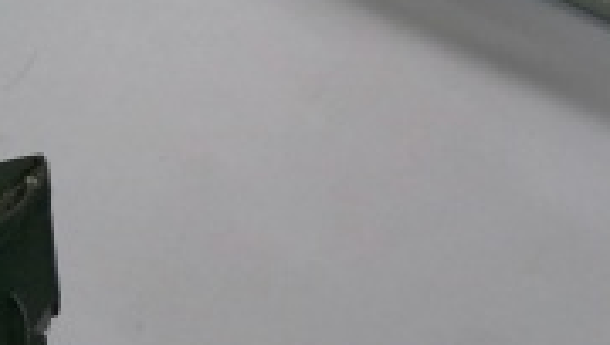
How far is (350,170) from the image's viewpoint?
218 millimetres

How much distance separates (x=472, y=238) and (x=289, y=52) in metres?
0.088

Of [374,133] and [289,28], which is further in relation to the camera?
[289,28]

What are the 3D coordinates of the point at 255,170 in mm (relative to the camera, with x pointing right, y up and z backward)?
(-15, 1, -219)

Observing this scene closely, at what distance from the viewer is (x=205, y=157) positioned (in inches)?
8.76

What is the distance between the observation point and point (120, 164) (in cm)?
22.2

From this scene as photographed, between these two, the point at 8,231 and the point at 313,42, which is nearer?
the point at 8,231

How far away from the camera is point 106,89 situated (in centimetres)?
23.9

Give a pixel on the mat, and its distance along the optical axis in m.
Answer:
[343, 306], 0.194 m

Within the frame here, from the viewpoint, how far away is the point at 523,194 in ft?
0.696

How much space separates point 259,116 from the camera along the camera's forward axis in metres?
0.231

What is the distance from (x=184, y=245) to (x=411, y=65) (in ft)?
0.311

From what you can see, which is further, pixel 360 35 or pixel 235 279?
pixel 360 35

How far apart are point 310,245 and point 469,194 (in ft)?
0.158

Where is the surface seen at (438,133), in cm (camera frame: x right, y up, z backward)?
(4.0, 1.2, -22.5)

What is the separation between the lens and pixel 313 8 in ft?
0.845

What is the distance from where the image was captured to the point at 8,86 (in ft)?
0.793

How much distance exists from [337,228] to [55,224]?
80 mm
